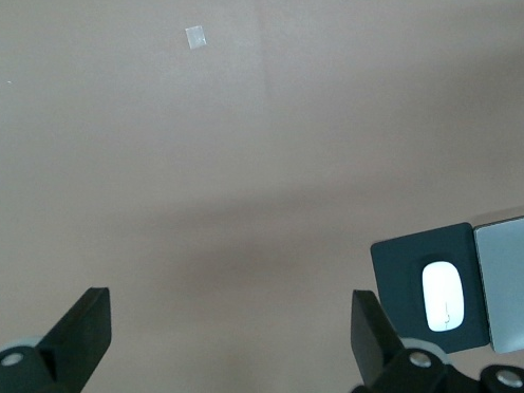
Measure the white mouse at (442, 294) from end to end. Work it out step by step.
True size ≈ 11.2 cm
Edge pixels: (439, 261), (447, 330)
Size in pixels = √((447 - 439)² + (330 - 261)²) = 69 px
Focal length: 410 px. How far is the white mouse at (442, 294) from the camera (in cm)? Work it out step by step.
Distance = focal length · true size / size in pixels = 410 · 11.2 / 69 = 66.6 cm
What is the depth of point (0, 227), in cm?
61.1
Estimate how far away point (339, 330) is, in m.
0.640
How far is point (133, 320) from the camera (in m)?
0.629
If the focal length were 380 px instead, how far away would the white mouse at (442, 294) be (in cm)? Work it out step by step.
Distance = focal length · true size / size in pixels = 380 · 11.2 / 69 = 61.7 cm
